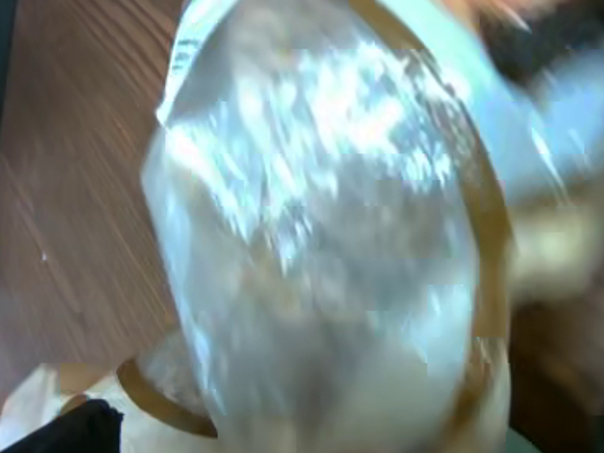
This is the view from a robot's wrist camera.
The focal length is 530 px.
Input: what depth is point <7, 210> at
Output: 15.4 in
Input: what depth is point <48, 259> at
Output: 12.9 in
Input: what depth is point <126, 287> at
Output: 9.7 in
Input: what depth is point <115, 141> at
Output: 9.9 in
Input: what depth is point <25, 128> at
Output: 13.9 in
